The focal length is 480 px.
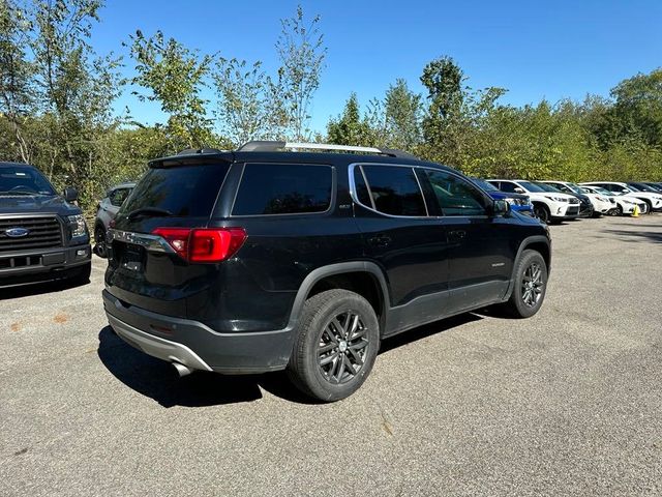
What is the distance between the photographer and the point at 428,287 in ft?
13.8

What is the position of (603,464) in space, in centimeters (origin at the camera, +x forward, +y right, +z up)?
(272, 154, -122)

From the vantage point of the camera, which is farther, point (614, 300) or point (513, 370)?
point (614, 300)

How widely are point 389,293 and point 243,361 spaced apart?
131 centimetres

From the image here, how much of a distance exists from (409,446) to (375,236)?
4.98 ft

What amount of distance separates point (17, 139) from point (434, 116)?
17302 mm

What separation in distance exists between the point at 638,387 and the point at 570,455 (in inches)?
53.1

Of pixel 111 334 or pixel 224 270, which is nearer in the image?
pixel 224 270

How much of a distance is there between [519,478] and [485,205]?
9.67 ft

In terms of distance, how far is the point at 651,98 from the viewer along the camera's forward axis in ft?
214

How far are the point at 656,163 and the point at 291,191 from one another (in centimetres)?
5106

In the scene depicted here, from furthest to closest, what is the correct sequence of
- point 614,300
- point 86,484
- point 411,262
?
point 614,300
point 411,262
point 86,484

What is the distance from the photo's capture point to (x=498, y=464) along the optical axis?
107 inches

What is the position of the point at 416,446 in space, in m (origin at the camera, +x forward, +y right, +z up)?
(2.92, 0.52, -1.20)

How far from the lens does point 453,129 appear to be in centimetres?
2238

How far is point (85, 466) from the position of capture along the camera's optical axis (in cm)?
273

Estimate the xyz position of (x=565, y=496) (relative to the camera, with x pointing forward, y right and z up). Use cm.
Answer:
(245, 119, -125)

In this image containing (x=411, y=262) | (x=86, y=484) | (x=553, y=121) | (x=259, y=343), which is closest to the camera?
(x=86, y=484)

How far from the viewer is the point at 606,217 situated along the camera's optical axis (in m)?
22.9

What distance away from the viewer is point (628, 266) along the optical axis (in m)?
9.23

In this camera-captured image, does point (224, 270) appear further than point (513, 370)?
No

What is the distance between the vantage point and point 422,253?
4.09 metres

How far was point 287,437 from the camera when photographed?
9.98ft
